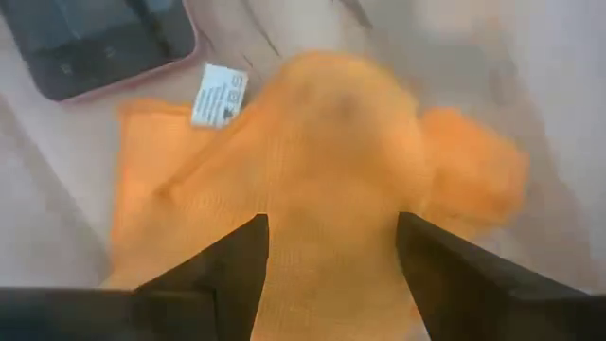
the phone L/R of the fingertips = left
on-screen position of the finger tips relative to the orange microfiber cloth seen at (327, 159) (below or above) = below
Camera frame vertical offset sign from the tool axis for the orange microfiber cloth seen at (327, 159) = up
